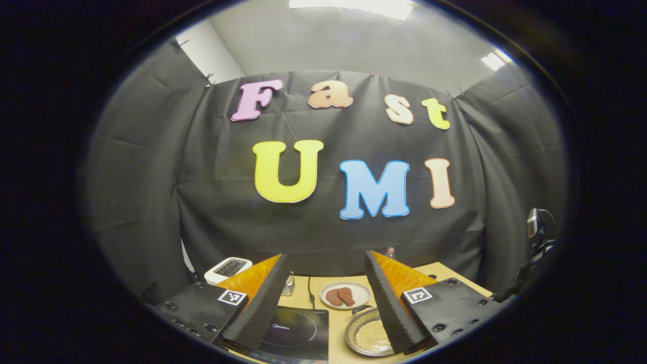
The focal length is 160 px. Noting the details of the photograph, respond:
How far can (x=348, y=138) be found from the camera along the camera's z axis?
2.676ft

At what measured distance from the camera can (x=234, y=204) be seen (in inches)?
28.70

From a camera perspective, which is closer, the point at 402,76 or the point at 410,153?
the point at 410,153

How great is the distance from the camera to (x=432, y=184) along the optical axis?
77.7cm

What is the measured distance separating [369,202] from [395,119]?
1.994 feet

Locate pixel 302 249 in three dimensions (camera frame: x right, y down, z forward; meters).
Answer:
(-0.105, 0.372, 0.746)

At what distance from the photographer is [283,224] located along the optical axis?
0.75 metres

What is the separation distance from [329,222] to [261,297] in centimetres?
70.6

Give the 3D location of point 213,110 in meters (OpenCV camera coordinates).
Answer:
(-0.730, -0.556, 0.783)

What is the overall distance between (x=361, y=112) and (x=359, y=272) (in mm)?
1035

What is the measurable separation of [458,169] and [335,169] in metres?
0.81

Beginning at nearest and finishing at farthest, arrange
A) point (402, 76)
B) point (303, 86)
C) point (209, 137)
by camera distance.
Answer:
point (209, 137) < point (303, 86) < point (402, 76)

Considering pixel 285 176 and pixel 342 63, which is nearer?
pixel 285 176

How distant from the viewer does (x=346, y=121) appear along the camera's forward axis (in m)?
0.83

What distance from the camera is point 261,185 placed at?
745 mm

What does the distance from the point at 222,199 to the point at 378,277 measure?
0.85 m

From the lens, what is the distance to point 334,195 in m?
0.77

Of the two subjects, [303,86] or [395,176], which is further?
[303,86]

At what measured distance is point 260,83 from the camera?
0.87 meters

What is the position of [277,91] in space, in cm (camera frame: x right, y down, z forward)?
(-30.2, -68.6, 86.6)

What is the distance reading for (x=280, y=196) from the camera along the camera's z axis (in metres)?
0.75

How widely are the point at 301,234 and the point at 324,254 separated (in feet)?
0.55

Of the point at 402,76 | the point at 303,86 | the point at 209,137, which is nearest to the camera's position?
the point at 209,137
